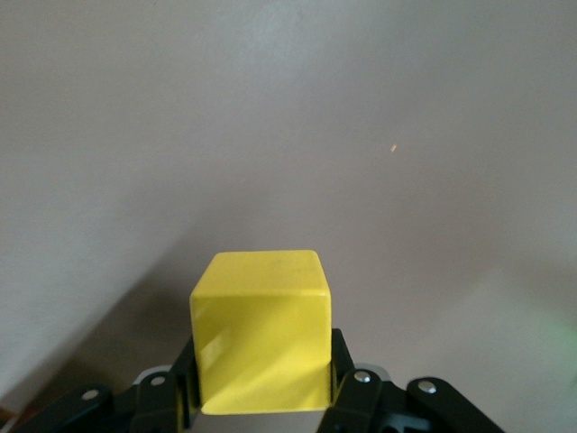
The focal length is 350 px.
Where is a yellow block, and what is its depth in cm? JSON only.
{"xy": [261, 302], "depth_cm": 12.8}
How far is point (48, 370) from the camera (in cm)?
38.5
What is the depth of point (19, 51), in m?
0.31
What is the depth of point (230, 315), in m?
0.13
